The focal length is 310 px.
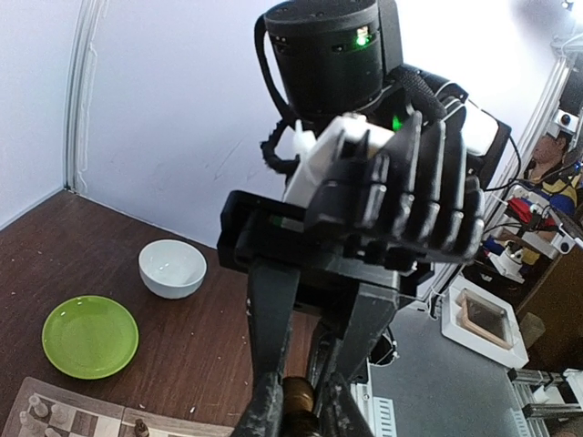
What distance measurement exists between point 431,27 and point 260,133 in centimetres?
40.9

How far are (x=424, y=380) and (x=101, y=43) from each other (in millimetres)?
1020

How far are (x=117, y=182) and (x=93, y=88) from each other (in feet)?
0.818

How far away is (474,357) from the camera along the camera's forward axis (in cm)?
61.8

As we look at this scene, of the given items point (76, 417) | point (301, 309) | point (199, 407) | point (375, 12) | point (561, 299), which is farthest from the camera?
point (561, 299)

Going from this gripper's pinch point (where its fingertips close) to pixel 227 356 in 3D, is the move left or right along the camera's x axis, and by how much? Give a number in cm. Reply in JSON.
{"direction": "left", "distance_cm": 11.5}

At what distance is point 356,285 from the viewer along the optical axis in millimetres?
125

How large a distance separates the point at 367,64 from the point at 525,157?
62.8 cm

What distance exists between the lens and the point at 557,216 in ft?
1.699

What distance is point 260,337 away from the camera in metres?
0.114

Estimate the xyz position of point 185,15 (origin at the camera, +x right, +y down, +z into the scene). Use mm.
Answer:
(-236, -436, 498)

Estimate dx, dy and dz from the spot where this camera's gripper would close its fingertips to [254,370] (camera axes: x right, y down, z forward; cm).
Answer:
(-1.9, 0.4, 1.9)

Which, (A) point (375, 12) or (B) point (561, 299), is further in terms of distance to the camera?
(B) point (561, 299)

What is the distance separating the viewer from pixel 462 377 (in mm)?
548

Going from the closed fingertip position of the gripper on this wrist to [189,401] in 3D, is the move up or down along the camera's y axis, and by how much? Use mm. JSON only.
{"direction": "down", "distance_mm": 185}

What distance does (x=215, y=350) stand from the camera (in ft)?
1.462

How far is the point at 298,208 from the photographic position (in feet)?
0.436

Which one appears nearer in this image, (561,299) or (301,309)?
(301,309)

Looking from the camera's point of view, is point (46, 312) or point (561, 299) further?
point (561, 299)

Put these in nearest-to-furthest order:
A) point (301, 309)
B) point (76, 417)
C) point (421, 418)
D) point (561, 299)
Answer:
1. point (301, 309)
2. point (76, 417)
3. point (421, 418)
4. point (561, 299)

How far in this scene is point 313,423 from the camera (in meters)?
0.086

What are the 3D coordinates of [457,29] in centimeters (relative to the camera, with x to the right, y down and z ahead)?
(31.0, -38.9, 46.4)

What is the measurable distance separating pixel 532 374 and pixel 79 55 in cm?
137.8

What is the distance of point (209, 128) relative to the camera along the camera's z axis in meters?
0.607

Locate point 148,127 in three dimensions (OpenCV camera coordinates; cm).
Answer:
(-34.3, -22.5, 61.5)

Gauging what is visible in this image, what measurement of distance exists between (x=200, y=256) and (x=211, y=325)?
0.402ft

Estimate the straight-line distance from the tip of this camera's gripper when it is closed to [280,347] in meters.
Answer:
0.023
